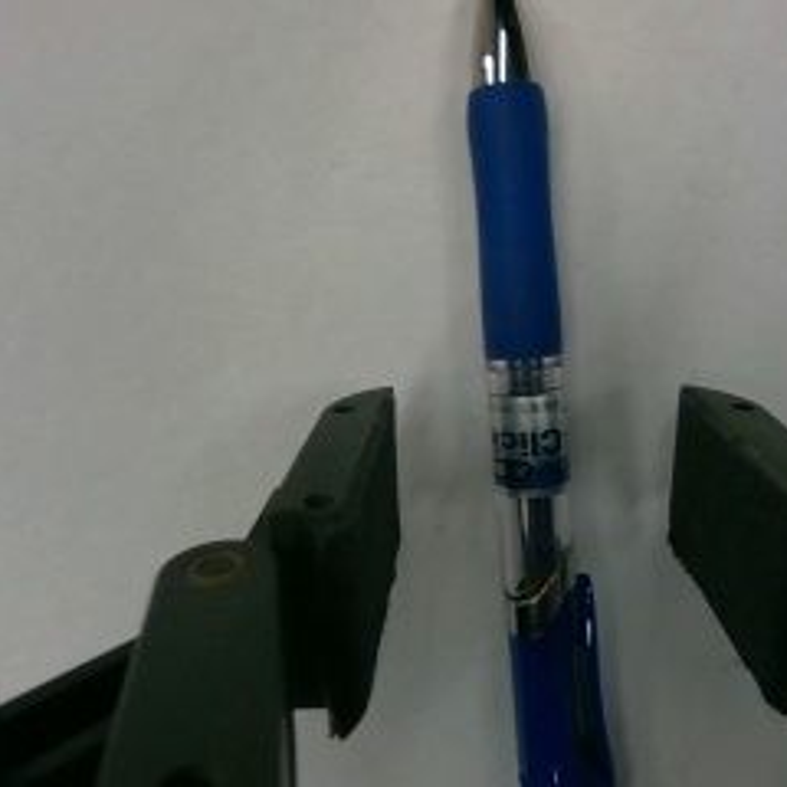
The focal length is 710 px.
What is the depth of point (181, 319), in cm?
11.7
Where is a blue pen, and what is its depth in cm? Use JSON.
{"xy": [552, 647], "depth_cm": 10.9}
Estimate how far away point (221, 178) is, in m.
0.11
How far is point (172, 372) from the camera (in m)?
0.12
